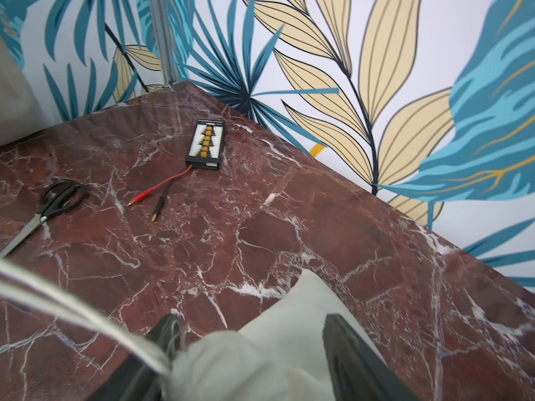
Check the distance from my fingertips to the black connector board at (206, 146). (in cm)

Something like 42.1 cm.

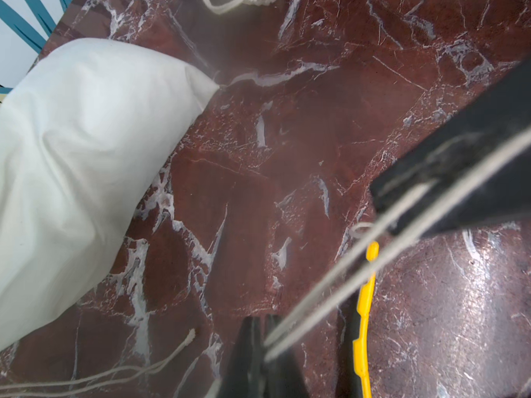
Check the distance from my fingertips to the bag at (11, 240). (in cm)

Something like 17.0 cm.

